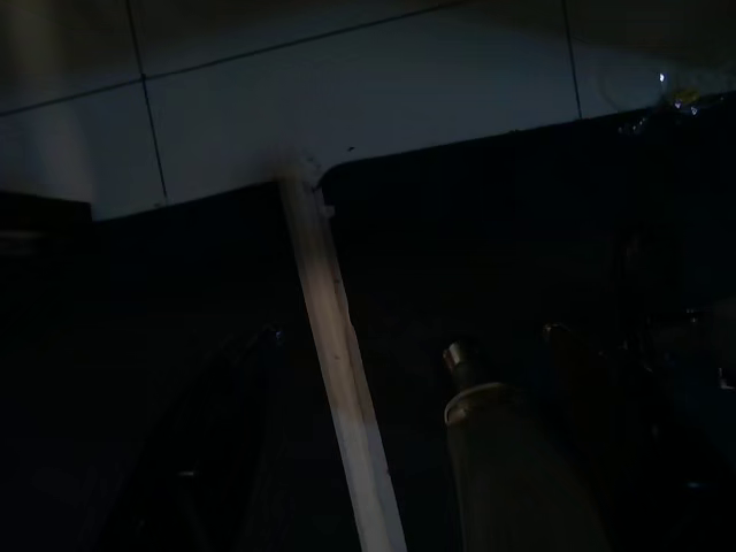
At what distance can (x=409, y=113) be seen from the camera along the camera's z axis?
24.29 inches

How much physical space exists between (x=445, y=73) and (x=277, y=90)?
228 millimetres

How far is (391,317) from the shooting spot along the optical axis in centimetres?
64.2

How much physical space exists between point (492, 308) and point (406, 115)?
0.282 meters

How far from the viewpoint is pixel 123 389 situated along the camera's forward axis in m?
0.692

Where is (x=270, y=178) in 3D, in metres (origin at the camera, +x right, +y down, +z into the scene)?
(-0.141, -0.133, 0.644)

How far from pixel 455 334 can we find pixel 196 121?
468 millimetres

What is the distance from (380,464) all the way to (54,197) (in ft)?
2.027

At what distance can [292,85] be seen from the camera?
2.077ft

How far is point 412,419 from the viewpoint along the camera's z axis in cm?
65.7

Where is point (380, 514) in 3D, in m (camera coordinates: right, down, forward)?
(0.011, 0.350, 0.678)

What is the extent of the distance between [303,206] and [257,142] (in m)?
0.110

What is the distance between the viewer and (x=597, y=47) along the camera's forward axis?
1.929 ft

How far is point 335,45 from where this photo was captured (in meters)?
0.624

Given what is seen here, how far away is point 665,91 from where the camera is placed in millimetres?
583

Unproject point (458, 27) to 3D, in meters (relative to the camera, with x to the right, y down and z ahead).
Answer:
(0.111, -0.324, 0.604)

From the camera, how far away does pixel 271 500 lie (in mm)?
688

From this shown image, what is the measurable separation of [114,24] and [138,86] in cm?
9.7
